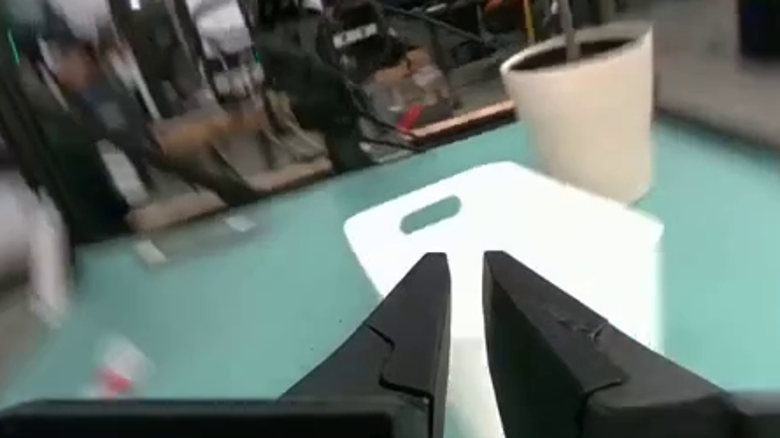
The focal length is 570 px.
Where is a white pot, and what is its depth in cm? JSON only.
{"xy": [584, 100], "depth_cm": 45.0}
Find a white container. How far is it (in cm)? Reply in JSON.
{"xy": [584, 240], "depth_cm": 35.8}
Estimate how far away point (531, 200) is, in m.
0.414
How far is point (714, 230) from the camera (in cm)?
42.0
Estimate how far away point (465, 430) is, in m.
0.302
